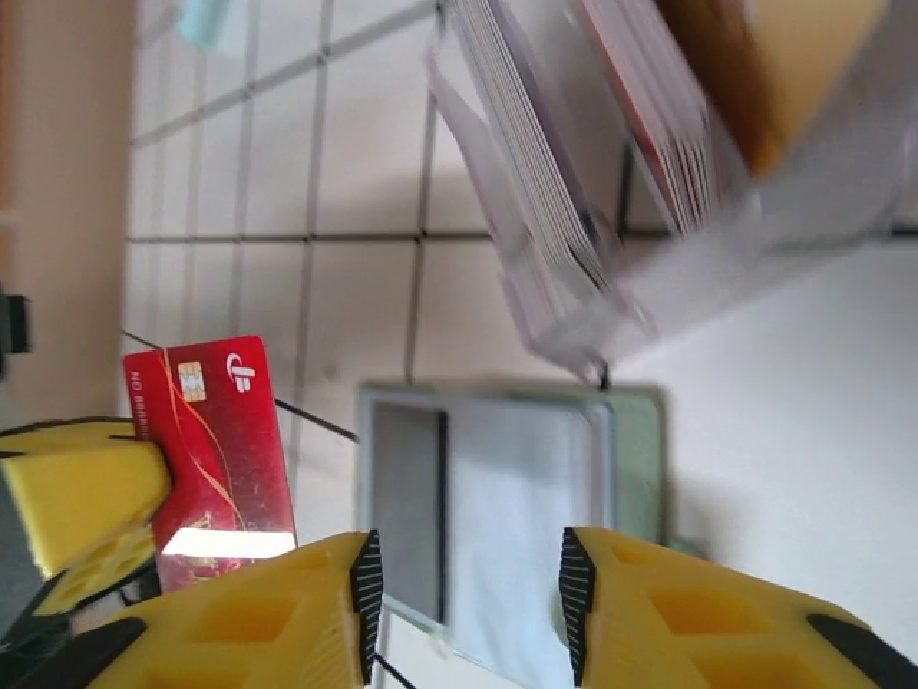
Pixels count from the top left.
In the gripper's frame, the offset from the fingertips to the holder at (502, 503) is 14 mm right, 71 mm down and 93 mm forward.
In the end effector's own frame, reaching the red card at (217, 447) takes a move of 69 mm left, 21 mm down and 59 mm forward.
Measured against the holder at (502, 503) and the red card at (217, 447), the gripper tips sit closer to the red card.
